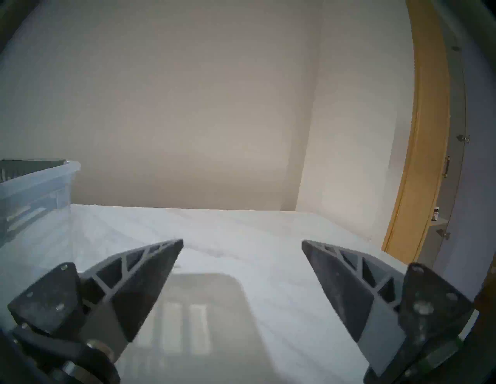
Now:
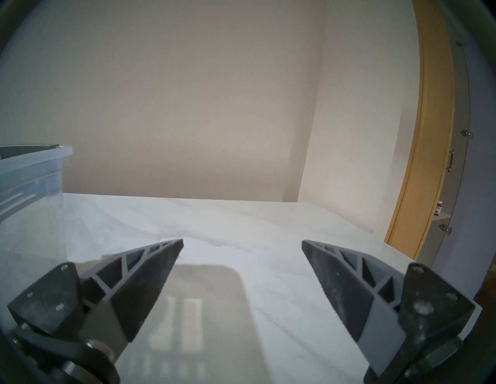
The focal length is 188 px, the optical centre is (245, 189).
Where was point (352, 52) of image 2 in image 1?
[346, 63]
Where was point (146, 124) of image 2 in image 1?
[146, 136]
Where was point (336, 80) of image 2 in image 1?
[331, 90]
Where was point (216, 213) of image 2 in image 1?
[216, 223]
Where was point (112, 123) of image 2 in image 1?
[112, 135]
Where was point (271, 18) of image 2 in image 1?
[267, 31]
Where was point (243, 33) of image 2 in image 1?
[240, 46]
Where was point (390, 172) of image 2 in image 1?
[386, 180]
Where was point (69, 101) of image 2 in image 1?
[70, 113]
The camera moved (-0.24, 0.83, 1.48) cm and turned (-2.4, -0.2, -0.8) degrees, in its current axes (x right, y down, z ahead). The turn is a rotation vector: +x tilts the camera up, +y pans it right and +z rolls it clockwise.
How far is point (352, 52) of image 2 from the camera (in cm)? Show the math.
Same point in image 1: (346, 63)
Lens distortion: too large to triangulate
Depth by eye ~ 77.1 cm
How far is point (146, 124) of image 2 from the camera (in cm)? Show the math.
Same point in image 1: (146, 136)
Lens distortion: small
Corrected for the turn = (146, 136) rotated by (2.4, 0.2, 0.8) degrees = (146, 126)
Disparity in y = 126 - 124 = 2 px, too small to triangulate
Depth by eye ~ 85.4 cm
